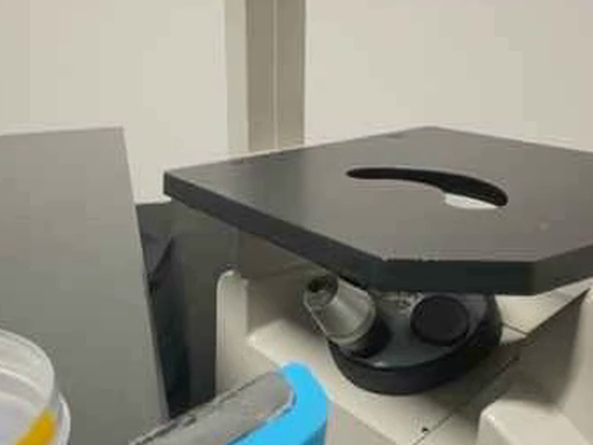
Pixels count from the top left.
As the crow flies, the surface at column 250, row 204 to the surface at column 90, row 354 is 10.3 centimetres.
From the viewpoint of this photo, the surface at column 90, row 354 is 23.6 centimetres away.
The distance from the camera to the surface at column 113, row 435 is 19.0 centimetres.
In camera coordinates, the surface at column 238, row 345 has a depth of 40.5 centimetres.
